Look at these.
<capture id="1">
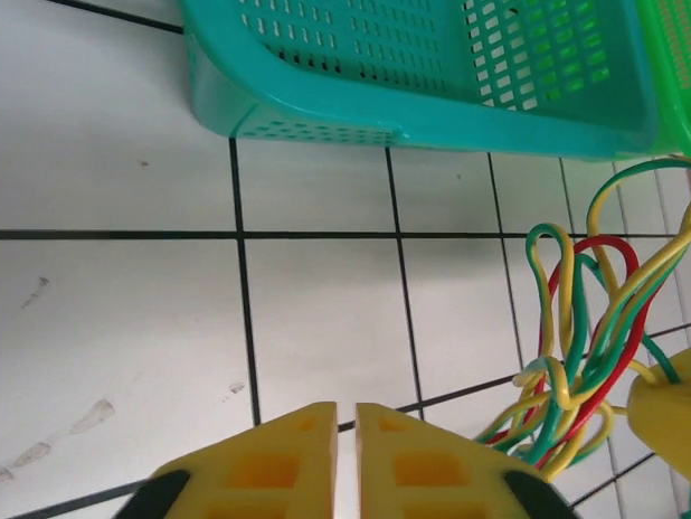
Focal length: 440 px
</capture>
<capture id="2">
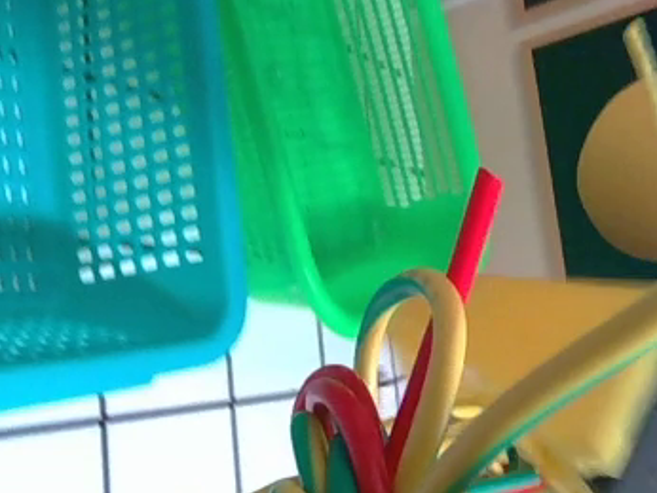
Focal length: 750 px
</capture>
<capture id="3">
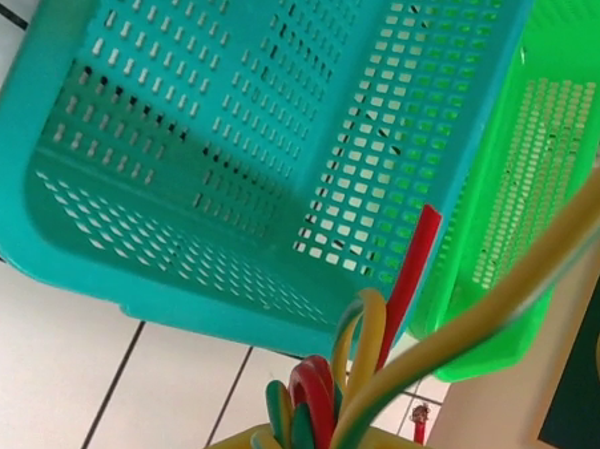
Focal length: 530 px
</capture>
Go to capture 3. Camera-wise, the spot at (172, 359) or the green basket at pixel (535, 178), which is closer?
The spot at (172, 359).

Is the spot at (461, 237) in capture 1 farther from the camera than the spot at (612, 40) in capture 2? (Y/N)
N.

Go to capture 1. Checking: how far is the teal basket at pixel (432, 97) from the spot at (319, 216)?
Approx. 10.8 cm.

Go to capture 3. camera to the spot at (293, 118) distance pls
Approx. 36.5 cm.

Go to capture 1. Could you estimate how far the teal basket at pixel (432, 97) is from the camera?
Approx. 14.1 cm.

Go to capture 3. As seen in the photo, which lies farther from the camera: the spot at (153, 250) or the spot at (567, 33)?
The spot at (567, 33).

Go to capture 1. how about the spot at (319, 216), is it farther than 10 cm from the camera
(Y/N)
Y.

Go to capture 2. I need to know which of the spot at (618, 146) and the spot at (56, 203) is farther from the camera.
The spot at (618, 146).

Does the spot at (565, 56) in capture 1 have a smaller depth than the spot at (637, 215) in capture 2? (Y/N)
Y.

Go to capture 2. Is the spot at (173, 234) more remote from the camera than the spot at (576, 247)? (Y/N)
N.

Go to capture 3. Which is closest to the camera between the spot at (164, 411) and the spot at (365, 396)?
The spot at (365, 396).

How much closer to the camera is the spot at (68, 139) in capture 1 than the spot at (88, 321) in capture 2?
20.0 cm.

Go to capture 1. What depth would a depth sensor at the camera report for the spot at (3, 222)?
Approx. 15.9 cm.

